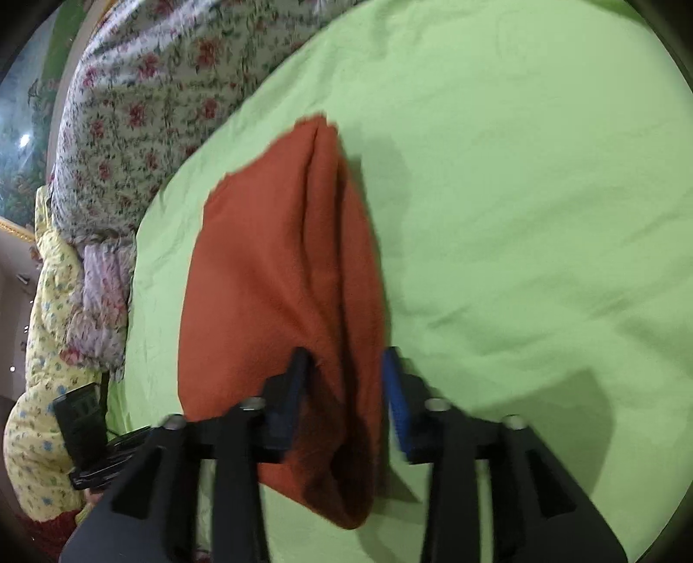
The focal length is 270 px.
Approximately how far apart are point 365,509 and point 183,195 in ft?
1.666

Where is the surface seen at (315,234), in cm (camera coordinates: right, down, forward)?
(-1.7, -2.7, 14.1)

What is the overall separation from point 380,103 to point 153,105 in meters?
0.382

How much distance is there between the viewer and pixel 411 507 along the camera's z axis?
0.109 meters

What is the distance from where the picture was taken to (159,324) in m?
0.403

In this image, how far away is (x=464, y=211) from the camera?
135mm

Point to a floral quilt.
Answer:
(143, 113)

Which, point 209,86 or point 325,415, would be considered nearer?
point 325,415

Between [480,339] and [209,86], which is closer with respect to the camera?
[480,339]

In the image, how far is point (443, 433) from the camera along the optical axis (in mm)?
64

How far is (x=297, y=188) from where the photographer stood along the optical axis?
0.146 m

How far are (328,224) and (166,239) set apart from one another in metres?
0.454

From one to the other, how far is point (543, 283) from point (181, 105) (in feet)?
1.669

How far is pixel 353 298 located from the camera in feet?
0.467

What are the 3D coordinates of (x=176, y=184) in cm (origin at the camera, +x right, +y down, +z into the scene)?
(-33.3, -19.7, 42.1)

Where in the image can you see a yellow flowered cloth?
(39, 347)

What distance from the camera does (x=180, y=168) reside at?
16.23 inches

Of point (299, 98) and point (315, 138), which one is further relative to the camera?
point (299, 98)

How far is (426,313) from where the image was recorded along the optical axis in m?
0.136
